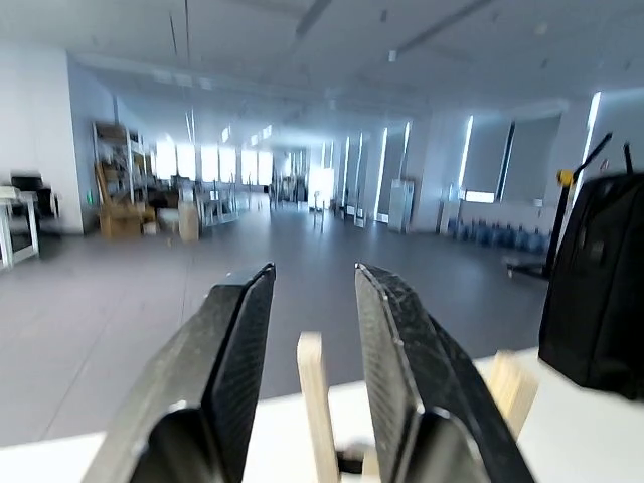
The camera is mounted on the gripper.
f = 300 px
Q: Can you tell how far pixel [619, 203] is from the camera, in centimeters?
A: 53.2 centimeters
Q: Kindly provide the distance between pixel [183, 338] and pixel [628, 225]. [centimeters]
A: 71.9 centimeters
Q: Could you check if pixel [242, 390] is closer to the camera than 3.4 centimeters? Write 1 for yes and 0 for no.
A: 0
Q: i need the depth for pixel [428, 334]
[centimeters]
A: 6.2 centimeters
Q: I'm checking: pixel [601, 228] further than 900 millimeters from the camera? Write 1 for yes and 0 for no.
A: 0
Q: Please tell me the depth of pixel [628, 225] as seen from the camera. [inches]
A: 20.4 inches
